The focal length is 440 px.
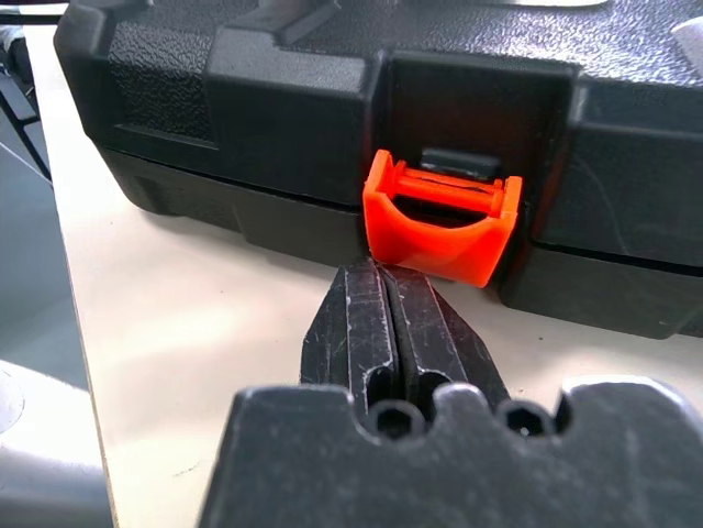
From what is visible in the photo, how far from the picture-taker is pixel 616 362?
105 mm

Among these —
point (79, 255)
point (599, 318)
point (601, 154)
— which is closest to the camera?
point (601, 154)

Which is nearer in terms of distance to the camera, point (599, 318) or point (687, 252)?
point (687, 252)

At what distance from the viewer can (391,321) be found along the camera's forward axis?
71 millimetres

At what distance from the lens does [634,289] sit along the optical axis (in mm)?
96

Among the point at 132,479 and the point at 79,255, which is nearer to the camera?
the point at 132,479

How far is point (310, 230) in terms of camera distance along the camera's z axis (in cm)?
12.2

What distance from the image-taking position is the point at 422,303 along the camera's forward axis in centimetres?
7.4

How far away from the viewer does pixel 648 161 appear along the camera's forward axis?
7.3 cm

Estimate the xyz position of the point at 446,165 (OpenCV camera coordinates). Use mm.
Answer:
(21, -20, 92)

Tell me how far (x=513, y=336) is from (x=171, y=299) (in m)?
0.10

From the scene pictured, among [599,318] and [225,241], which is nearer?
[599,318]

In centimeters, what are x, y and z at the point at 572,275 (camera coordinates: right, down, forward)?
(5.2, 0.3, 9.8)

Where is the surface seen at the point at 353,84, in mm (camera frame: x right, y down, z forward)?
(1, -34, 84)

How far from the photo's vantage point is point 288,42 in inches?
3.69

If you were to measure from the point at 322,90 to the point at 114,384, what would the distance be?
8.9 cm

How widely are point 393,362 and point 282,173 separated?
6.0 cm

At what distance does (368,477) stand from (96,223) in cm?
14.6

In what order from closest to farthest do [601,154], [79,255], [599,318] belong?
[601,154], [599,318], [79,255]

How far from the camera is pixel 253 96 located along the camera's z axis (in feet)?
0.30

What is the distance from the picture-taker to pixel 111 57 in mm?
104

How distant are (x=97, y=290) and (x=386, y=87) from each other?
106 mm

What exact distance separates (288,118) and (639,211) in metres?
0.07
